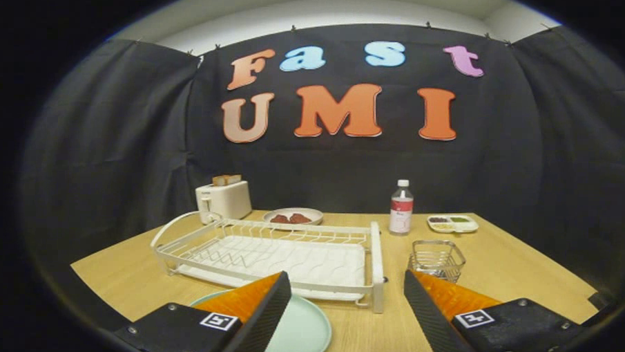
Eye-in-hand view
### How far away from the viewer does the pale green plate at pixel (300,337) sit?
Around 20.5 centimetres.

### What's the distance to the empty white dish rack at pixel (279,259) from the camera position?
Somewhere near 43.4 centimetres.

### How far is the empty white dish rack at pixel (279,259) to the pale green plate at pixel (300,337)?
Close to 23.5 centimetres.

### The spot at (280,180) nearer to the lens than the bench at pixel (376,341)? Yes or no?
No.

### Need depth of the spot at (336,123) from the camera.
Its depth is about 85.1 centimetres.

### How far away from the viewer does the spot at (154,221) sit?
Close to 90.9 centimetres.

